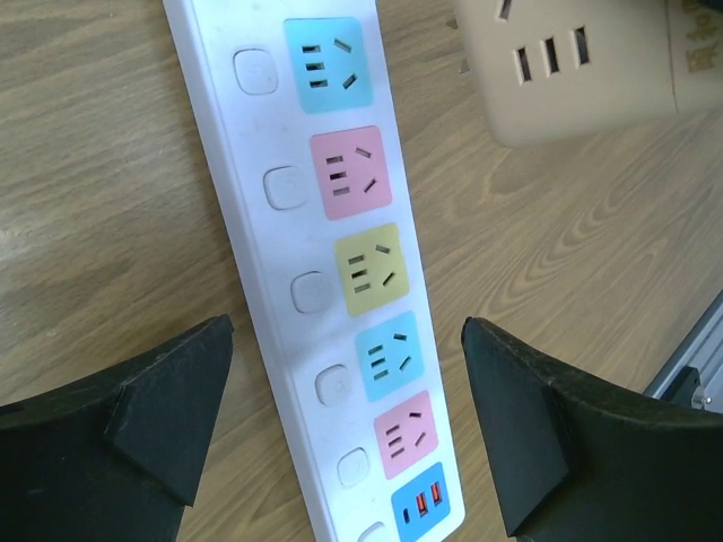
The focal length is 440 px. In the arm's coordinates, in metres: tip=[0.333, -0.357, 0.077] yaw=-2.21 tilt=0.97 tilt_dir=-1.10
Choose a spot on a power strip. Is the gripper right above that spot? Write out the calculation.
Power strip: pixel (287, 79)
Where the gripper would land: (307, 314)
Gap right in the image ≈ -0.009 m
Gap up in the image ≈ 0.088 m
Image right, in the arm's axes = (cos(yaw), sin(yaw)) = (cos(-2.21), sin(-2.21)) = (-0.597, -0.803)
Image up, in the arm's axes = (-sin(yaw), cos(yaw)) = (0.803, -0.597)
Move = gap right × image right + gap up × image up = -0.009 × (-0.597, -0.803) + 0.088 × (0.803, -0.597) = (0.076, -0.045) m
Goal = tip + move = (0.333, -0.357) + (0.076, -0.045) = (0.409, -0.402) m
Distance to move = √(0.076² + (-0.045)²) = 0.088 m
Lined up (within 0.02 m)? 0.088 ≥ 0.02, so no
